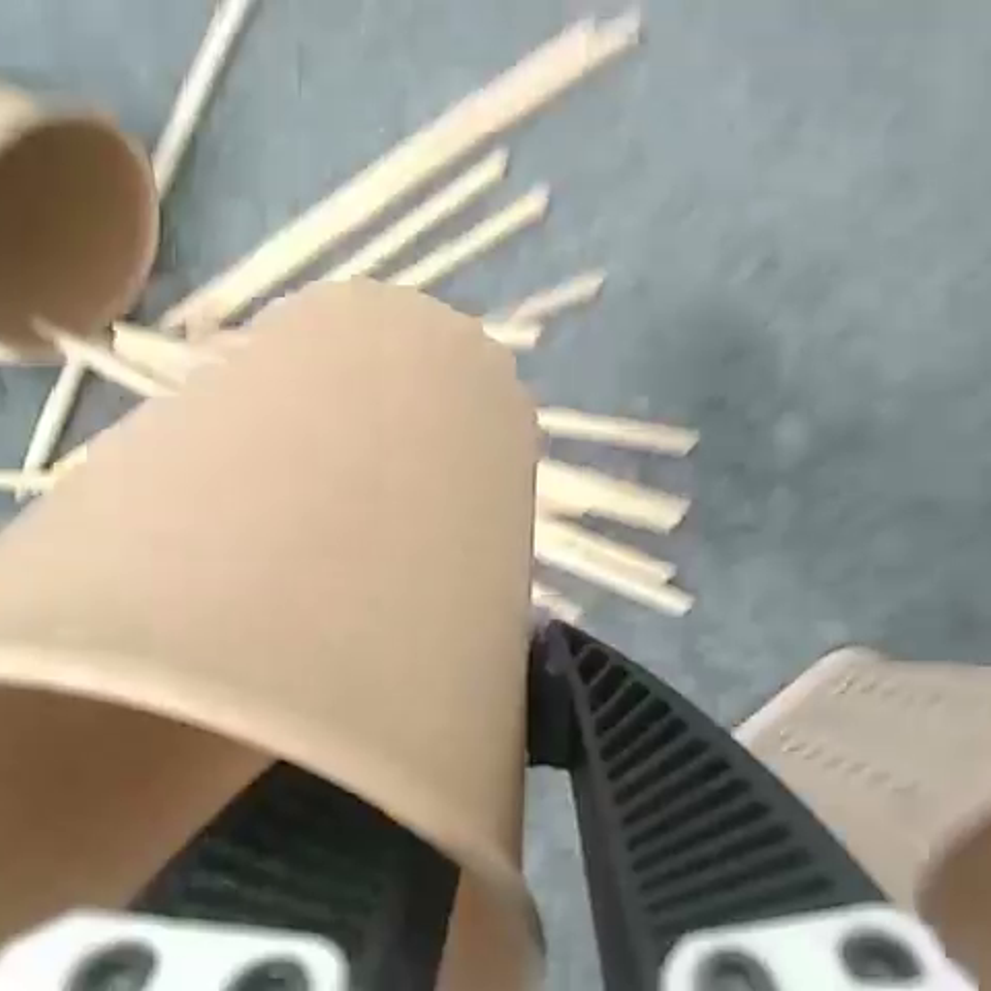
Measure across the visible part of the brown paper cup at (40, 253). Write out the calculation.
Actual size ≈ 7.9 cm
Edges: (40, 106), (40, 352)
Apparent size = 352 - 106 = 246 px
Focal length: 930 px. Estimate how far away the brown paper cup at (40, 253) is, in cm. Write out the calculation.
Depth = focal length × actual size / apparent size = 930 × 7.9 / 246 = 29.9 cm
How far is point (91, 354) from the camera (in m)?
0.32
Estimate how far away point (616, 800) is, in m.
0.10
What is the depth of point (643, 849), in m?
0.09
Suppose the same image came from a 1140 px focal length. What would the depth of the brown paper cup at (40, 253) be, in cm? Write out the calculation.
Depth = focal length × actual size / apparent size = 1140 × 7.9 / 246 = 36.6 cm
